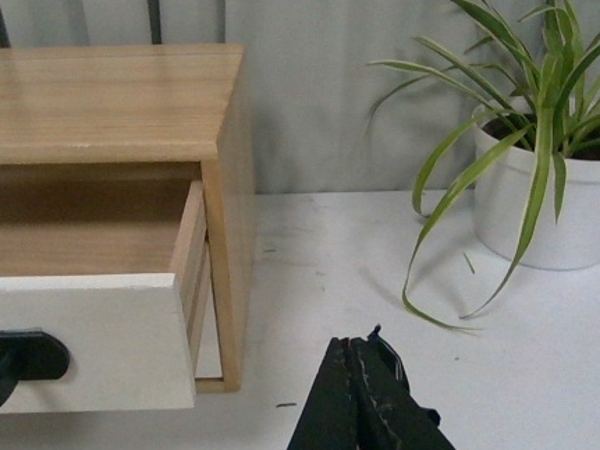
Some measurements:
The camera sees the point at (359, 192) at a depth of 72.1 cm.
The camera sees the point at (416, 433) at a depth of 7.3 cm.
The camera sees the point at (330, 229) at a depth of 64.3 cm.
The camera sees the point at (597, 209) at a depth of 52.1 cm.
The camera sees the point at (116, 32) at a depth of 56.7 cm.
